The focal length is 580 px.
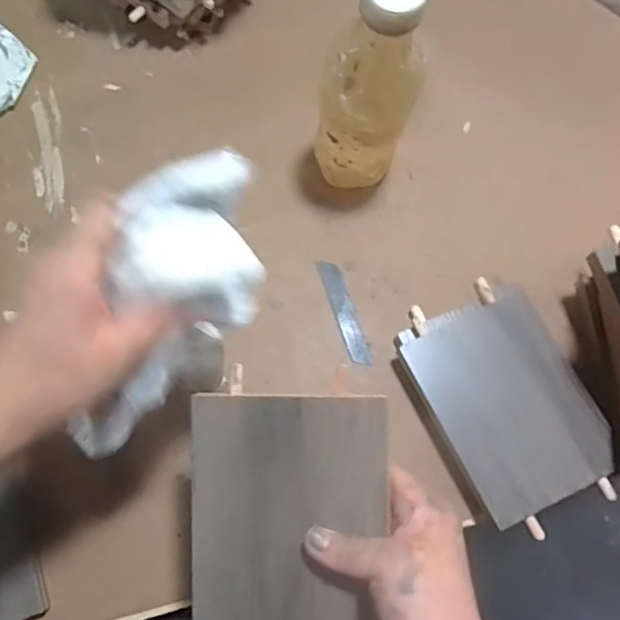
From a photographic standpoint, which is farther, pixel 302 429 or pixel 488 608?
pixel 488 608

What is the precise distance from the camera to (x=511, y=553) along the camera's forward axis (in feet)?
4.031

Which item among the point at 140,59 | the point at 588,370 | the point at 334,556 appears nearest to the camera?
the point at 334,556

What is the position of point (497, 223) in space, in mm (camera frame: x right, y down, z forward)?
(169, -78, 545)

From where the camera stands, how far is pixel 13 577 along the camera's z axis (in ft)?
1.377

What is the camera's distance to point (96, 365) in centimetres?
28.6

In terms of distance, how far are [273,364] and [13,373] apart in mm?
258

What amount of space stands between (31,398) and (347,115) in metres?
0.296

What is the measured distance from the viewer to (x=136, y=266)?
0.933 feet

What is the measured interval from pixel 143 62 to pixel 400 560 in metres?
0.518

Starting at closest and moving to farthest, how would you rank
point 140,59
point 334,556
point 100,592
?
point 334,556 < point 100,592 < point 140,59

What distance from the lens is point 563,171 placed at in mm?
564

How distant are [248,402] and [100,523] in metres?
0.204

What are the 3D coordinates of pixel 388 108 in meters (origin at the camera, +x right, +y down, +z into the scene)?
(0.056, -0.146, 0.432)

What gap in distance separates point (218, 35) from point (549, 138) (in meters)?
0.344

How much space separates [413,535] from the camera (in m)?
0.310

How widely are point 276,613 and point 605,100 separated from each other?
1.813 ft

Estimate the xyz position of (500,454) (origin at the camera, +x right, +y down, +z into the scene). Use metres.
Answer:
(0.144, 0.110, 0.453)

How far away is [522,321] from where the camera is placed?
1.580 ft

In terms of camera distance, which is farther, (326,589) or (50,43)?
(50,43)

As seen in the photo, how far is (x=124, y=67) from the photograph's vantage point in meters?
0.578

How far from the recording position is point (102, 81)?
1.871 ft

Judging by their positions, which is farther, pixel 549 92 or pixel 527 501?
pixel 549 92
